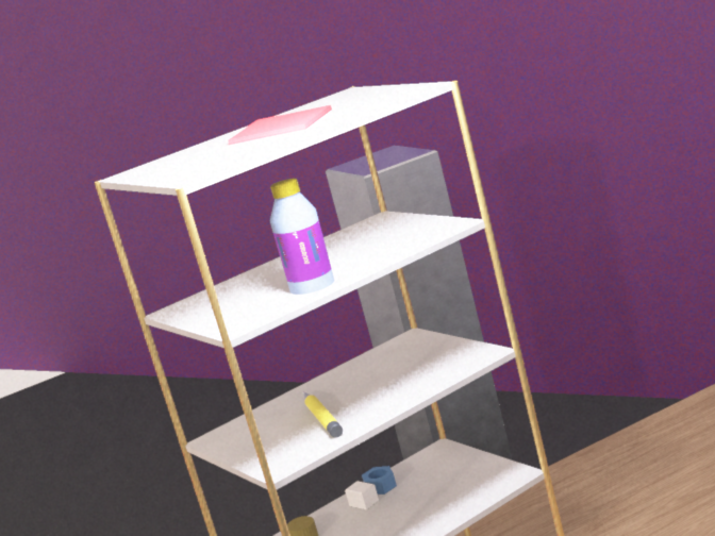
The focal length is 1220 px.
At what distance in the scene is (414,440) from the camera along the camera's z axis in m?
2.836

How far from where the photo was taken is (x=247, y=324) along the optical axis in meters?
1.288

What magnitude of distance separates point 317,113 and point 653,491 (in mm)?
785

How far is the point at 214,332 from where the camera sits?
50.88 inches

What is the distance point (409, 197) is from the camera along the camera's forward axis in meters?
2.617

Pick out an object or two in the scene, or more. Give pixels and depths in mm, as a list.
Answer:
- tile (280, 124): 1375 mm
- bottle (299, 240): 1319 mm
- block (362, 495): 1544 mm

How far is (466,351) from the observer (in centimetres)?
151.9

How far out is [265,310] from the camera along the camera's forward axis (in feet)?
4.336

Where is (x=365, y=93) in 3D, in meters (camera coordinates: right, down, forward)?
(0.010, -0.213, 1.482)

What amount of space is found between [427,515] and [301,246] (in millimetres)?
401

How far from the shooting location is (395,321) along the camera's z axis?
2687 millimetres

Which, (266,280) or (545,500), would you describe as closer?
(266,280)

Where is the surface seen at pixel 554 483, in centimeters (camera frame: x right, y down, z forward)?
(30.0, 32.8, 186.0)

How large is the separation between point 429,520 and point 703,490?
47.2 centimetres

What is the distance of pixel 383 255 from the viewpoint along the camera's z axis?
4.607ft

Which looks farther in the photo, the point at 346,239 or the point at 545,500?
the point at 545,500

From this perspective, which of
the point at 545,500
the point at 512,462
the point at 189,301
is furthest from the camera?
the point at 545,500

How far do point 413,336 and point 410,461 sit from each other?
0.175 metres
